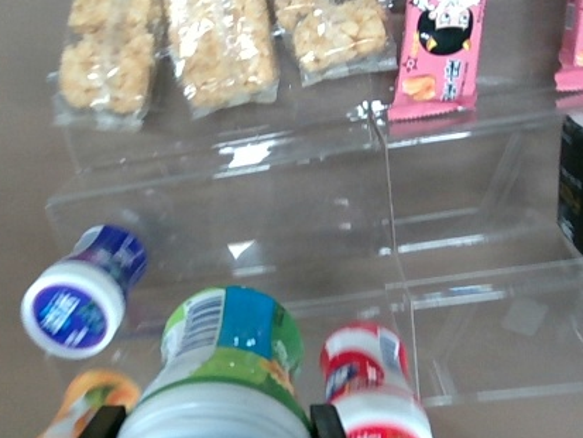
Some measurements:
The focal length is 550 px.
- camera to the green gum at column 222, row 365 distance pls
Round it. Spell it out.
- fourteen centimetres
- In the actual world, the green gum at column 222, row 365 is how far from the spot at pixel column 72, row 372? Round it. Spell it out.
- forty-four centimetres
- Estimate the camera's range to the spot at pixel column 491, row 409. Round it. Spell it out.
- fifty-two centimetres
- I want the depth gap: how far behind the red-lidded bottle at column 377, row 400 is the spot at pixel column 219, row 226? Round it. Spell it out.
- twenty-one centimetres
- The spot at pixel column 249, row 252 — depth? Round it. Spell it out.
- forty-seven centimetres
